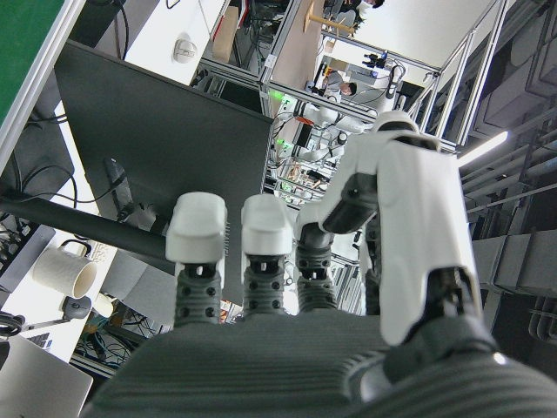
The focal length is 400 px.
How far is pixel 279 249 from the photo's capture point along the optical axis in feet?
0.656

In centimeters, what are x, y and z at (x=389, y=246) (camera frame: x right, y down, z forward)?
(3.0, 0.9, 10.9)

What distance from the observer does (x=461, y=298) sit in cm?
17.1

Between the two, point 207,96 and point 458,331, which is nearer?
point 458,331

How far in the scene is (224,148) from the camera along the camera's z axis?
0.529m

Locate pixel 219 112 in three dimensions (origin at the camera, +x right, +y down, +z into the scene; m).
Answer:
(-0.073, -0.120, 0.490)

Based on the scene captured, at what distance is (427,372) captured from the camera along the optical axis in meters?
0.146

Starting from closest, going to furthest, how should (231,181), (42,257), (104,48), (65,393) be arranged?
(231,181), (104,48), (65,393), (42,257)

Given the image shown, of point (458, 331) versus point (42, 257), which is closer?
point (458, 331)

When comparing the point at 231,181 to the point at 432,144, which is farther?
the point at 231,181

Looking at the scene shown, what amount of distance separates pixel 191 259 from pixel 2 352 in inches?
29.36

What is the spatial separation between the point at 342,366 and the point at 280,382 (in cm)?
2.8

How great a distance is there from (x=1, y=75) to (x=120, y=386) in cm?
22.3

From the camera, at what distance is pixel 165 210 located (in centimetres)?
67.9

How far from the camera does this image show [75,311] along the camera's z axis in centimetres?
99.8

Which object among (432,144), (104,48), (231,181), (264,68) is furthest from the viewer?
(264,68)

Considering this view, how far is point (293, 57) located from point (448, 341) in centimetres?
281.8

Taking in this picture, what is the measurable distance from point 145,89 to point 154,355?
407 mm

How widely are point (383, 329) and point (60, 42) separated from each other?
0.283 m

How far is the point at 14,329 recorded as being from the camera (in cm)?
68.8

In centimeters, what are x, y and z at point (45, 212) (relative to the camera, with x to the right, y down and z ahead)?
(-37.4, 0.0, 64.4)

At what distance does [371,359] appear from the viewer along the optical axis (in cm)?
17.8

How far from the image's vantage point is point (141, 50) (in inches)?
35.92
